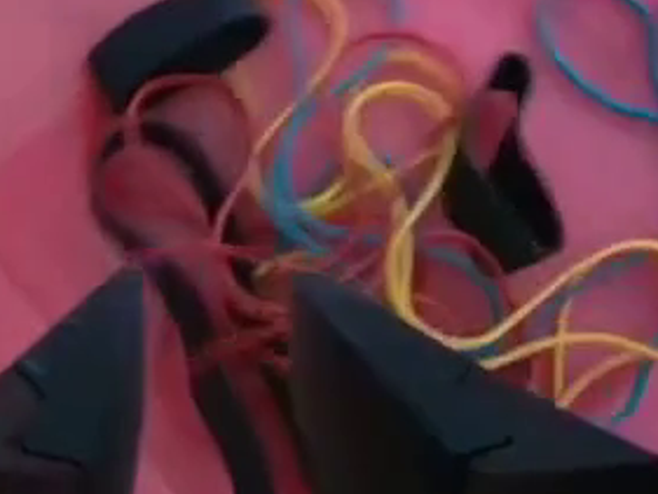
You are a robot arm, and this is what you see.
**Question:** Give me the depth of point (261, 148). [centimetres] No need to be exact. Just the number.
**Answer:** 22

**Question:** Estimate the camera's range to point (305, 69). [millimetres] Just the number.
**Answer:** 233

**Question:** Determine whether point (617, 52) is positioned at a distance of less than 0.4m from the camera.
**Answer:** yes

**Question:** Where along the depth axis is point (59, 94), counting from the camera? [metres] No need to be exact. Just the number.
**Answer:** 0.23

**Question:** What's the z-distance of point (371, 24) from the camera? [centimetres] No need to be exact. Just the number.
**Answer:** 24

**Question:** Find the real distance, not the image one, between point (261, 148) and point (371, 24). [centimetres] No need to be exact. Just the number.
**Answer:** 5

